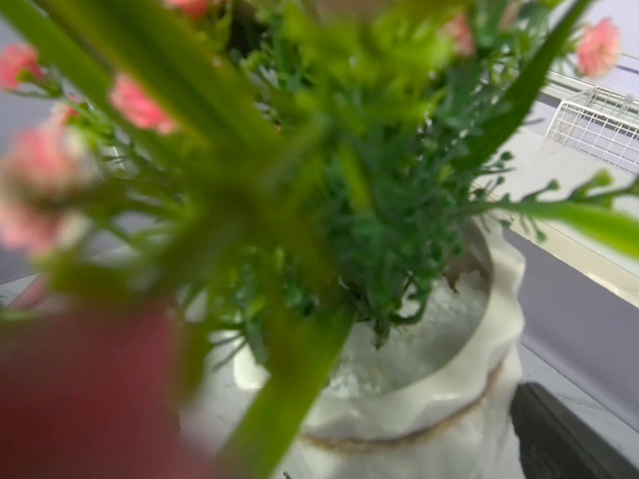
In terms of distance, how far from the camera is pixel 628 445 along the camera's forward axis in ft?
1.753

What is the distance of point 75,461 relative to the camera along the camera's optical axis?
0.182 ft

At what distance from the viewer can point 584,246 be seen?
217 mm

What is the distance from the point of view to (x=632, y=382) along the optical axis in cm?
54.8

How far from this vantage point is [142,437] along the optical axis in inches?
2.34

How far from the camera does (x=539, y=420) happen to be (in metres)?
0.084

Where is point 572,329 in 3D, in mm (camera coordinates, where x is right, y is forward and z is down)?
(425, 590, 139)

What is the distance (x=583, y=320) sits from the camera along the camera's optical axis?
22.62 inches

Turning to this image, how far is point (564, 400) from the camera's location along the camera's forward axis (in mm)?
573

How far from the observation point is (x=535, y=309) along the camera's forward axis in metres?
0.625

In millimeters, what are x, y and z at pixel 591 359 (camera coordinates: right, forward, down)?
(450, 582, 182)

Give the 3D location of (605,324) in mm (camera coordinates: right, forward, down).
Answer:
(454, 554, 125)

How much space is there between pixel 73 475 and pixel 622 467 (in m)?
0.090
